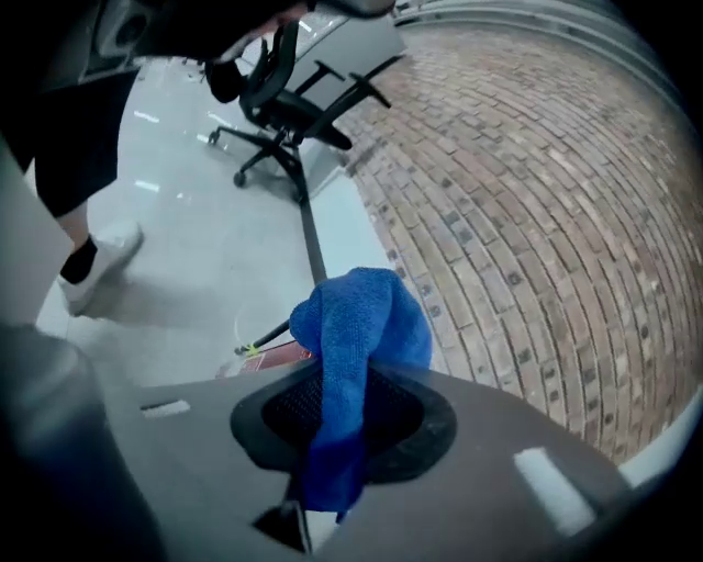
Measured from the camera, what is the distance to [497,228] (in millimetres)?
367

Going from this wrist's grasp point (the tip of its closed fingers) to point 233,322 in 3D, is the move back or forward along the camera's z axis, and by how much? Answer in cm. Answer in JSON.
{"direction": "forward", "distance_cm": 30.6}

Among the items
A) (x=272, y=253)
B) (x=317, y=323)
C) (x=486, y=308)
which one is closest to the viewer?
(x=317, y=323)

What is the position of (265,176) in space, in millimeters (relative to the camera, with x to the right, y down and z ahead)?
(-471, -568, 810)

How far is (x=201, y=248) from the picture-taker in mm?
418

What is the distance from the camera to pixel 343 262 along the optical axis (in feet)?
2.17

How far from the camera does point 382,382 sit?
75mm

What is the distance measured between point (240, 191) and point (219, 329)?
1.983ft

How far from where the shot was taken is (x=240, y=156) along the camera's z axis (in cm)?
71.5

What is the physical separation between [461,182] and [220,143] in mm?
1179

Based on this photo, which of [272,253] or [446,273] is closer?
[446,273]

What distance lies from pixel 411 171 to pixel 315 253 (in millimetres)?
537

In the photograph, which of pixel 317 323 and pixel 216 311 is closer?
pixel 317 323

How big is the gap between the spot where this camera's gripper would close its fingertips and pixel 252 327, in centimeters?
45.6

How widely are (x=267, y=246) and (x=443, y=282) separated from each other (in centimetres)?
64.7

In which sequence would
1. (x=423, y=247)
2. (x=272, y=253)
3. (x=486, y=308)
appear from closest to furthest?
1. (x=486, y=308)
2. (x=423, y=247)
3. (x=272, y=253)

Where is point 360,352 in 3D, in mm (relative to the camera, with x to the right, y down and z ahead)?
(7, 43, 86)

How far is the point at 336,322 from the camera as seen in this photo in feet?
0.30

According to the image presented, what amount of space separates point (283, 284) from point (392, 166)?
0.67m

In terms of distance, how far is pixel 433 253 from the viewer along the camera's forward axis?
482 mm

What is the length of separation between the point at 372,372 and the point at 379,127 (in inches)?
42.71

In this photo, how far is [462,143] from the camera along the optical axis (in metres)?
0.44

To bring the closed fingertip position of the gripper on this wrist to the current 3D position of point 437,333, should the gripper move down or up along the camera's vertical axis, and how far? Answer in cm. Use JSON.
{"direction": "down", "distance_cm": 11.6}

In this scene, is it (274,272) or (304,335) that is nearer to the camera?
(304,335)

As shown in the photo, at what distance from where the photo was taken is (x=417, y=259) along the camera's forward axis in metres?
0.51

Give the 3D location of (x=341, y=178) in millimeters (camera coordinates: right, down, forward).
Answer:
(-34, -502, 787)

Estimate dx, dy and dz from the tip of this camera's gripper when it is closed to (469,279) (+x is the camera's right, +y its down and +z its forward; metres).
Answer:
(0.347, -0.042, 0.297)
